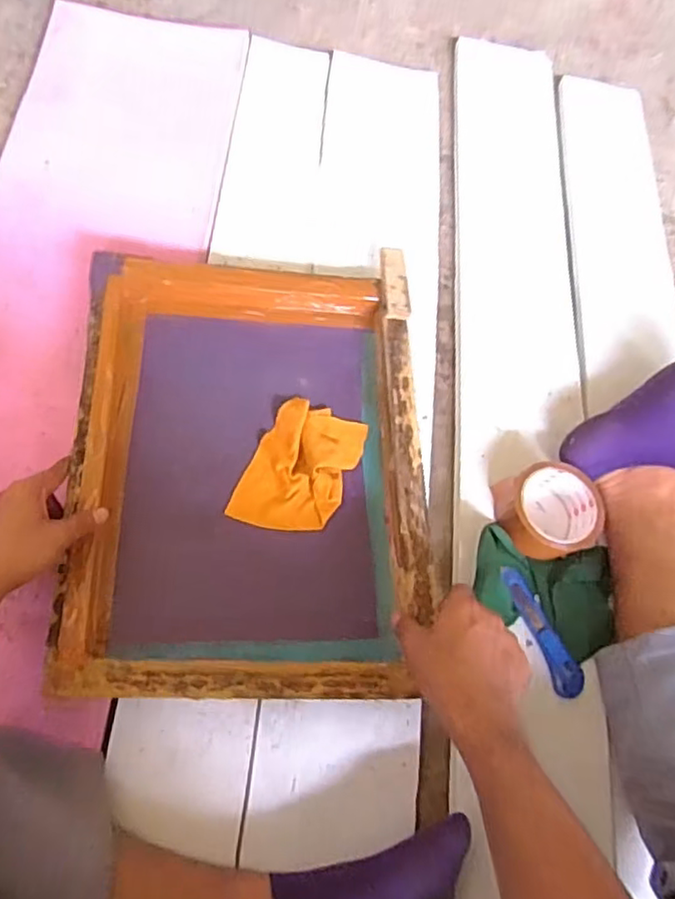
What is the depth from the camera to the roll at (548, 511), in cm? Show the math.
Opposite edges: (493, 513), (605, 513)
True size across the line of sight ≈ 11.9 cm
Size in the image = 605 - 493 = 112 px
Focal length ≈ 630 px
Distance = focal length × true size / size in the image = 630 × 11.9 / 112 = 66.9 cm
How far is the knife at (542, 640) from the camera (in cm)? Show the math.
Opposite edges: (510, 568), (574, 698)
True size across the line of sight ≈ 15.0 cm
Size in the image = √((574 - 510)² + (698 - 568)²) = 145 px
Distance = focal length × true size / size in the image = 630 × 15.0 / 145 = 65.2 cm
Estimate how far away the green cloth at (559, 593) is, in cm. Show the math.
Opposite edges: (483, 529), (609, 644)
True size across the line of sight ≈ 18.0 cm
Size in the image = √((609 - 483)² + (644 - 529)²) = 171 px
Distance = focal length × true size / size in the image = 630 × 18.0 / 171 = 66.3 cm
